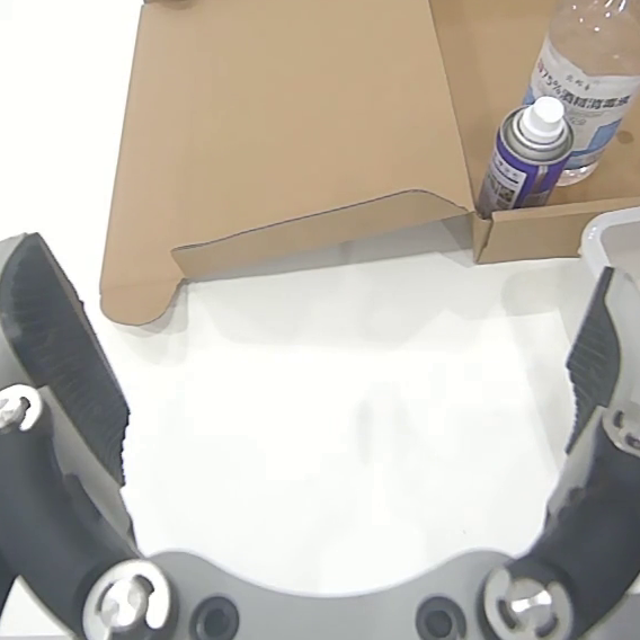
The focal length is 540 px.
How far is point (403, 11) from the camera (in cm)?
41.8
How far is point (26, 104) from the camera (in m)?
0.493
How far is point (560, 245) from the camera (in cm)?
36.0
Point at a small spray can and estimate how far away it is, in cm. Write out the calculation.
Pixel: (535, 138)
Edges: (494, 150), (561, 170)
Apparent span = √((561 - 494)² + (170 - 150)²) = 70 px
Actual span ≈ 4.0 cm
Depth = focal length × actual span / apparent span = 540 × 4.0 / 70 = 30.9 cm
